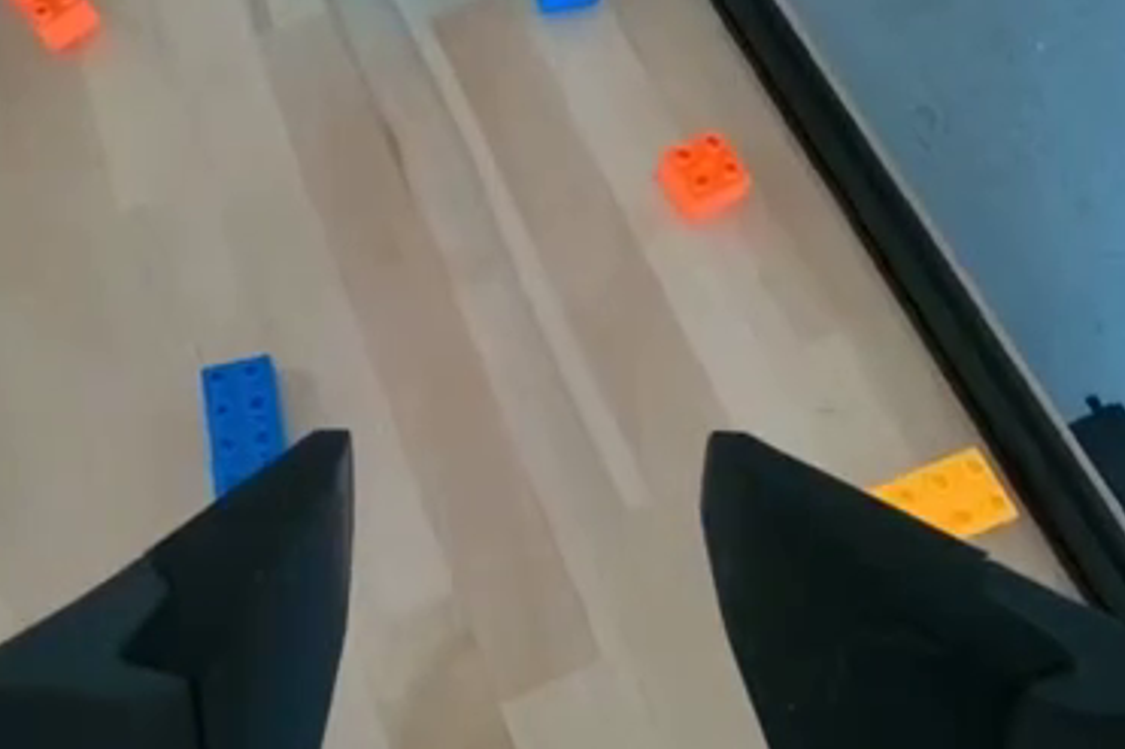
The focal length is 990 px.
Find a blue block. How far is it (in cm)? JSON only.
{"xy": [244, 383], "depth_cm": 44.4}
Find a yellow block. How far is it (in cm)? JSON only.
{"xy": [950, 492], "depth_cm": 40.8}
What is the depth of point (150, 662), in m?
0.06
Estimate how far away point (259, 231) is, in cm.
49.9
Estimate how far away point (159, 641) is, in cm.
6.4
